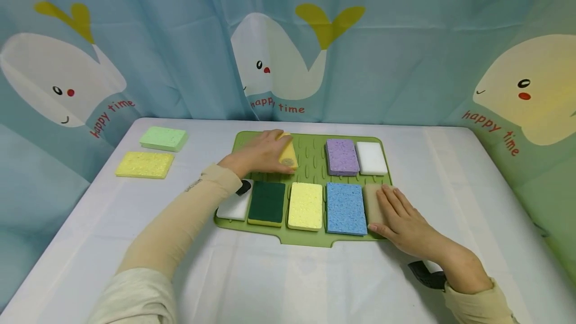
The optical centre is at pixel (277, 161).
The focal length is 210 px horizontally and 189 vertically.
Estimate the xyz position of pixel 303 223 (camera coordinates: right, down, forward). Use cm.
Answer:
(5.2, 13.6, 42.3)

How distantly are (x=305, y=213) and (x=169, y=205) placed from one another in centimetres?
25.1

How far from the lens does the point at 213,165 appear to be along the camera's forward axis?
366 millimetres

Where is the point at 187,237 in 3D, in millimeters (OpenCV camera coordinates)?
(-125, 117, 298)

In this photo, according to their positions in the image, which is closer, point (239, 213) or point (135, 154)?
point (239, 213)

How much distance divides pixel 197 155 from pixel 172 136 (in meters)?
0.09

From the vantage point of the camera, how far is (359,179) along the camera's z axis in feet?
1.68

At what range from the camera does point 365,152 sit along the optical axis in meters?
0.53

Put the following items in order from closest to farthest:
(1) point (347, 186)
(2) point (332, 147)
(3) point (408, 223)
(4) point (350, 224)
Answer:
(3) point (408, 223)
(4) point (350, 224)
(1) point (347, 186)
(2) point (332, 147)

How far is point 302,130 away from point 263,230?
1.033 ft

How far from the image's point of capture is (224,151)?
0.61m

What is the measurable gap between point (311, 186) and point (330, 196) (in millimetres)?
48

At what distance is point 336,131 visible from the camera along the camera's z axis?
60.9cm

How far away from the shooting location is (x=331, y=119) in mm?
633

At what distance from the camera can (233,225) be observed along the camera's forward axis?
45.6cm

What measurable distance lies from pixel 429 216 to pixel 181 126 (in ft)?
2.21

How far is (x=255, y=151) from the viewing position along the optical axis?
1.351ft

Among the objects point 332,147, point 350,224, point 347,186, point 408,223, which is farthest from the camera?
point 332,147

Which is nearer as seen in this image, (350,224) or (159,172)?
(350,224)

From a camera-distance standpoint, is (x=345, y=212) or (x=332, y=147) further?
(x=332, y=147)

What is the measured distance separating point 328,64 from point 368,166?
0.896 ft

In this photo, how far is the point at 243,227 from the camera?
453 millimetres

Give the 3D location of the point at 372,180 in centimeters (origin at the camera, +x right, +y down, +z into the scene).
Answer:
(22.9, 5.1, 51.1)
